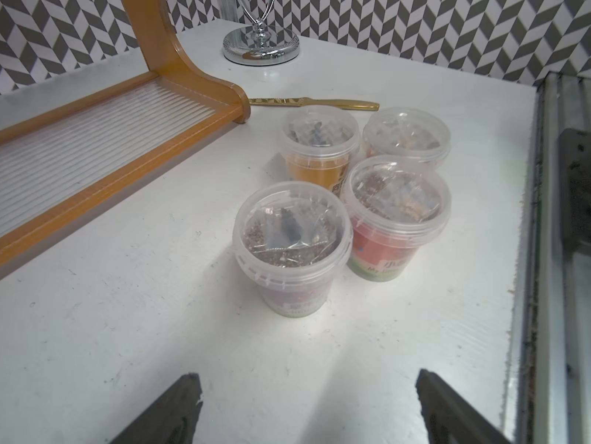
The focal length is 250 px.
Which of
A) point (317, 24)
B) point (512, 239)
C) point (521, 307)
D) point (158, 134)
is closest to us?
point (521, 307)

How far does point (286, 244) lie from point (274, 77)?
380 mm

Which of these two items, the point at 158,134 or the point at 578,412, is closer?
the point at 578,412

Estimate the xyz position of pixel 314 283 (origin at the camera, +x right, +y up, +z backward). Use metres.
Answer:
(0.010, -0.031, -0.129)

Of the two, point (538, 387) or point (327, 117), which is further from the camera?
point (327, 117)

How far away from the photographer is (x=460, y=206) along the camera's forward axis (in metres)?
0.24

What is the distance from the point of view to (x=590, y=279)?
0.621 feet

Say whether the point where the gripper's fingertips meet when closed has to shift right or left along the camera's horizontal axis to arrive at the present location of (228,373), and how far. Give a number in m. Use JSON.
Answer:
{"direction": "left", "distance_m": 0.043}

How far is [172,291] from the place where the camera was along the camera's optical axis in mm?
186

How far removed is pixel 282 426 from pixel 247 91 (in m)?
0.41

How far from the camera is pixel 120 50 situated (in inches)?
20.67

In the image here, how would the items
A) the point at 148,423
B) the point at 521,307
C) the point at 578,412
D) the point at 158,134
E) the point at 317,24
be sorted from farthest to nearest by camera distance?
the point at 317,24 > the point at 158,134 > the point at 521,307 > the point at 578,412 > the point at 148,423

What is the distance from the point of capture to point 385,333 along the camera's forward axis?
6.49 inches

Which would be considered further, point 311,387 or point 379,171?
point 379,171

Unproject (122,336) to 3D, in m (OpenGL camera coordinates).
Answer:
(-0.118, -0.074, -0.165)

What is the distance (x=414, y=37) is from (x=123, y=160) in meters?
0.57

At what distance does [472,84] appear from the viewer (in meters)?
0.42

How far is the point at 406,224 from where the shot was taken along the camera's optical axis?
14.3cm

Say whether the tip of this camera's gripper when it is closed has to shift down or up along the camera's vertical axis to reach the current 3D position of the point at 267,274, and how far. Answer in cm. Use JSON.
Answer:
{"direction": "up", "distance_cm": 3.1}

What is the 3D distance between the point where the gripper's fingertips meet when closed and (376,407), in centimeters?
7.9

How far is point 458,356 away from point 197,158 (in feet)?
0.96

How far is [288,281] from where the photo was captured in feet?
0.41

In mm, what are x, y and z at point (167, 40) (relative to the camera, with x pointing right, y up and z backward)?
(-168, 222, -345)

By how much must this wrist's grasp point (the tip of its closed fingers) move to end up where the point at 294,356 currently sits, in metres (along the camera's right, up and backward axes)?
(-0.001, -0.025, -0.064)

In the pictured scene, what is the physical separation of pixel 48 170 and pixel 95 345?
0.682ft

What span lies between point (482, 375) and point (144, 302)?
233 mm

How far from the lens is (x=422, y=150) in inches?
7.90
